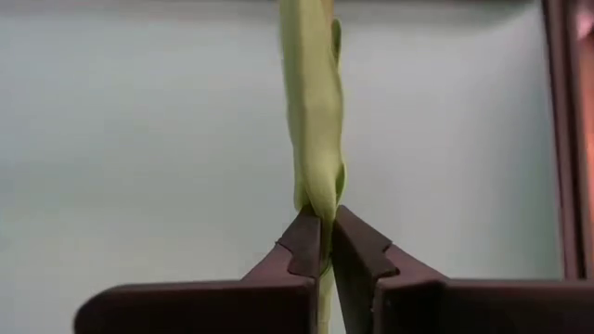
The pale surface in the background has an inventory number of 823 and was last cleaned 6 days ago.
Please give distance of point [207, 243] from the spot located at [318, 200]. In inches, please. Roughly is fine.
5
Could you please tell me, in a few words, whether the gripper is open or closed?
Closed, or nearly so.
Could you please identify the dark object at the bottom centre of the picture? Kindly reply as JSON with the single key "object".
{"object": "gripper jaws"}
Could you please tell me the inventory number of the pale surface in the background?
The inventory number of the pale background surface is 823.
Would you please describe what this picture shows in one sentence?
A dark gripper is seen close up with a long, narrow, yellowish-green, soft-looking item at its fingertips, in front of a plain pale grey-blue surface with a reddish-brown edge on the right.
